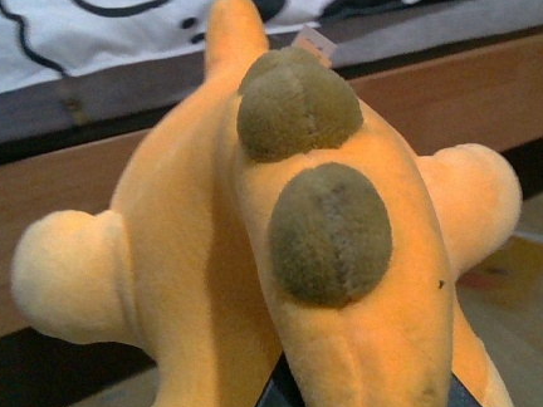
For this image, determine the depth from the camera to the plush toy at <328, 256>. about 68 mm
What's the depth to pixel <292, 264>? about 69 mm
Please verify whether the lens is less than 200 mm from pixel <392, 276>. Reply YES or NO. YES
